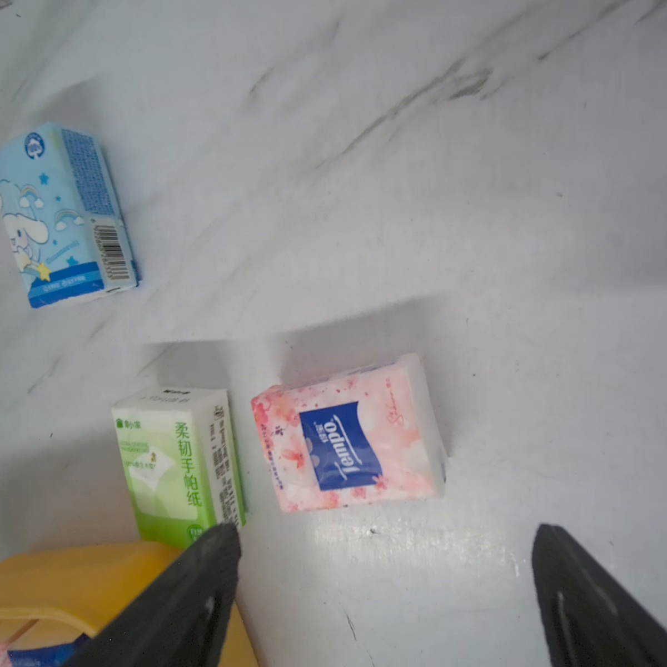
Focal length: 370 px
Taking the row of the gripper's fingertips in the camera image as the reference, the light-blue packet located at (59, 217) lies above it.
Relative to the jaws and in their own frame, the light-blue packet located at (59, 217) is 155 millimeters left, 55 millimeters up and 115 millimeters forward.
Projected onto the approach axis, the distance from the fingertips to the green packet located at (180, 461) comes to 72 millimeters.
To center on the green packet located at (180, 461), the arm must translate left.
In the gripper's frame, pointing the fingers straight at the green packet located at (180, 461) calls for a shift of 100 millimeters left and 44 millimeters down.
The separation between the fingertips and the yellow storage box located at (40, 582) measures 227 millimeters.
